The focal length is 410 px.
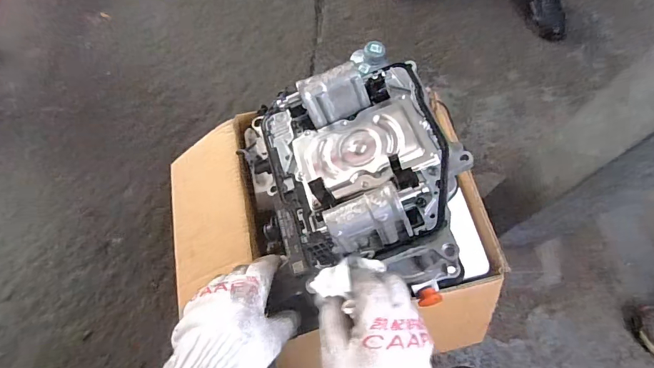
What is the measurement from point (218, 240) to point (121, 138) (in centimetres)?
49.6

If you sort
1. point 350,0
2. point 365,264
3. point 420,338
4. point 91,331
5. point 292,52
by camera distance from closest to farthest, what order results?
1. point 420,338
2. point 365,264
3. point 91,331
4. point 292,52
5. point 350,0

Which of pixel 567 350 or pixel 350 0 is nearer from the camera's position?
pixel 567 350

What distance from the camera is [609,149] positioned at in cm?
50.0

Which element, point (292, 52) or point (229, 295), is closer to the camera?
point (229, 295)

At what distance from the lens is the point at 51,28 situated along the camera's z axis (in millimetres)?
1015

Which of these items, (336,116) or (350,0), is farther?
(350,0)

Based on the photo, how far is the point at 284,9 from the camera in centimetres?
109.0

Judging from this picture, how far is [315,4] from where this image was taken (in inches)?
43.69

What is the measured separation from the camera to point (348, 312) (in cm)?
33.2

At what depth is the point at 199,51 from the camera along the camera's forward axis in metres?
1.002

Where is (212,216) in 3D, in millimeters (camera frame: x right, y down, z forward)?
(-155, 43, 548)

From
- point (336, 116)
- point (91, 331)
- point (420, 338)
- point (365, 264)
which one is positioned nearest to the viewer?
point (420, 338)

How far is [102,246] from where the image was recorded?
2.606ft

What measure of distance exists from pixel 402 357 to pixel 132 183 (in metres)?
0.725

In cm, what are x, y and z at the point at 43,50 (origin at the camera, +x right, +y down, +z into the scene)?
(-67.9, -32.0, 97.6)

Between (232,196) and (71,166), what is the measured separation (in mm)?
531

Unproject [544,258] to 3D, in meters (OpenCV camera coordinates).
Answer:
(0.433, 0.148, 0.804)

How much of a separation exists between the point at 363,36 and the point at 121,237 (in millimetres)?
774

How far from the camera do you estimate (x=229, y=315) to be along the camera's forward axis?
0.328m

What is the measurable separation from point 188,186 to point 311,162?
0.252 m

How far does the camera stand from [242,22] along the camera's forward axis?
1.045 metres

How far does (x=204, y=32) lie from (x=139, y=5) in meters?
0.203
